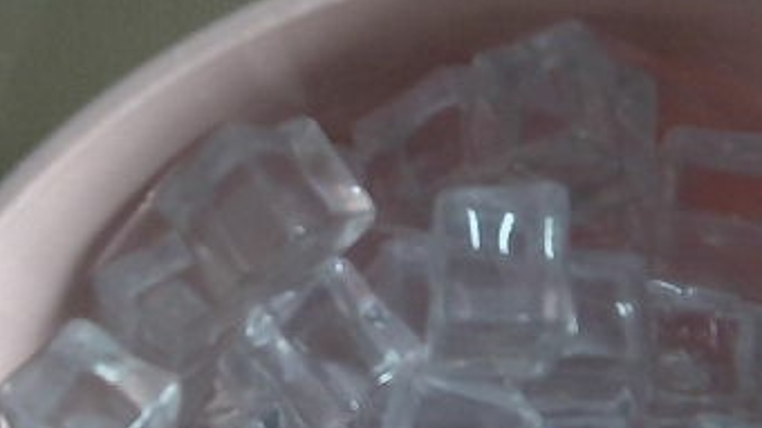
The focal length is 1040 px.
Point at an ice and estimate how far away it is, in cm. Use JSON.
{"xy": [503, 314], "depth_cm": 16.5}
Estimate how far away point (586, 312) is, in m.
0.172
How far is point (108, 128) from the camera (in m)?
0.121
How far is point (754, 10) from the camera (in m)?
0.137
